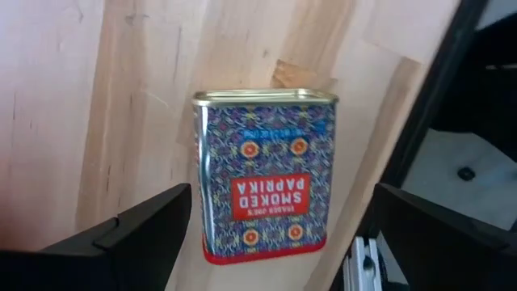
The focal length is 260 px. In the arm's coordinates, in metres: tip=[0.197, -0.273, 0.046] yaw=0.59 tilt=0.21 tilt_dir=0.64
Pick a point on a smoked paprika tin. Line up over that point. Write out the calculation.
Smoked paprika tin: at (264, 128)
Going straight down, the gripper lands at: (276, 179)
Error right in the picture ≈ -0.006 m
Error up in the picture ≈ 0.025 m
Picture right, in the arm's axes = (cos(yaw), sin(yaw)) = (cos(0.59), sin(0.59)) = (0.831, 0.556)
Picture up, in the arm's axes = (-sin(yaw), cos(yaw)) = (-0.556, 0.831)
Move = error right × picture right + error up × picture up = -0.006 × (0.831, 0.556) + 0.025 × (-0.556, 0.831) = (-0.019, 0.017) m
Target = tip + move = (0.197, -0.273) + (-0.019, 0.017) = (0.178, -0.256) m
Distance to move = √((-0.019)² + 0.017²) = 0.025 m
Lined up to begin with (within 0.02 m)? 0.025 ≥ 0.02, so no
